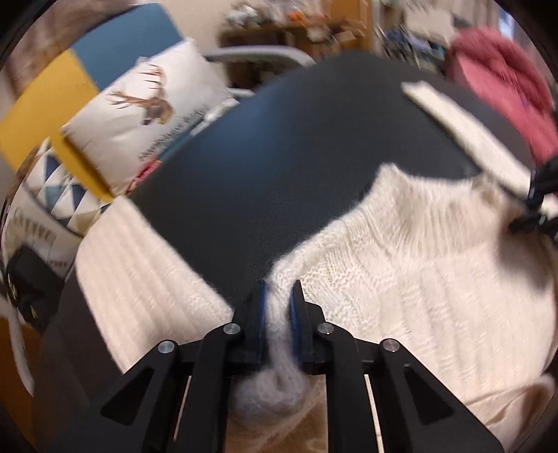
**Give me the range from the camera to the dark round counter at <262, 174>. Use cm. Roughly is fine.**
21cm.

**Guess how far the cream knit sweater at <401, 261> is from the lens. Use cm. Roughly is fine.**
13cm.

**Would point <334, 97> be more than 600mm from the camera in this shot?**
No.

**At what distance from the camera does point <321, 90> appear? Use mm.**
280mm.

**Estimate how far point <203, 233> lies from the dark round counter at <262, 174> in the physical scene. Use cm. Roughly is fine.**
8cm.

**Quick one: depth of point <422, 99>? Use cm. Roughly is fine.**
24cm.

